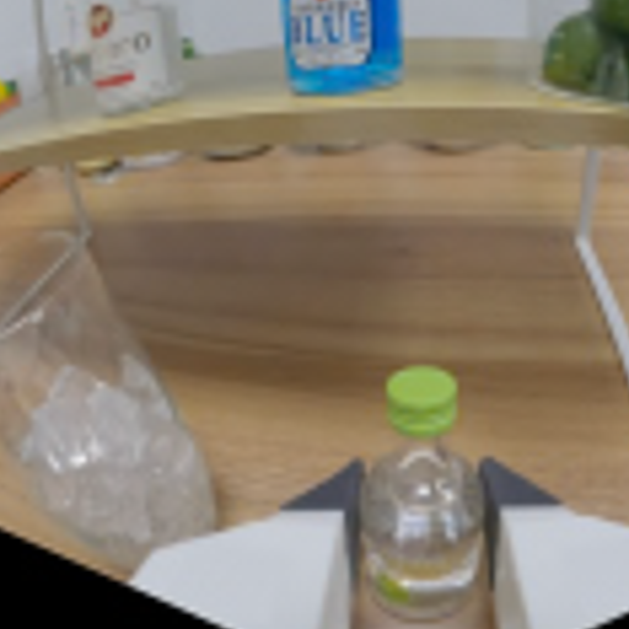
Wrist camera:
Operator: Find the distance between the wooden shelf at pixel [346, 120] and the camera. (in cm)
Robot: 12.3 cm.
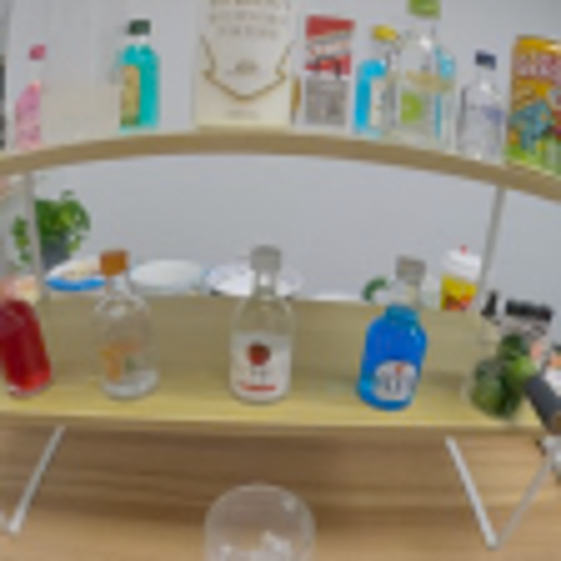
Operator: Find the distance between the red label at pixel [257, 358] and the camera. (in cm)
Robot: 26.0 cm.
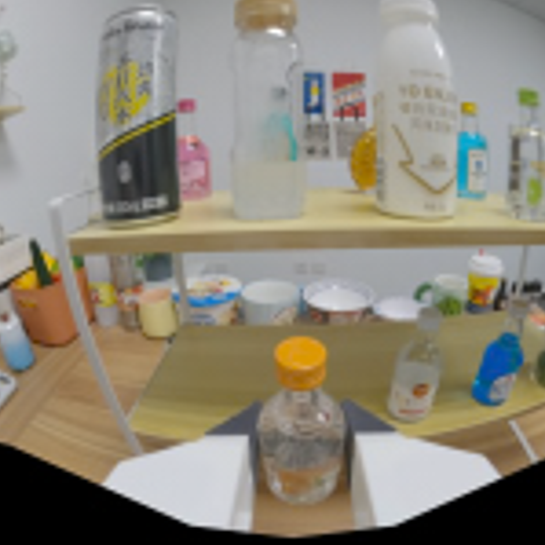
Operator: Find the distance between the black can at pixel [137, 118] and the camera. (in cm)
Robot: 15.8 cm.
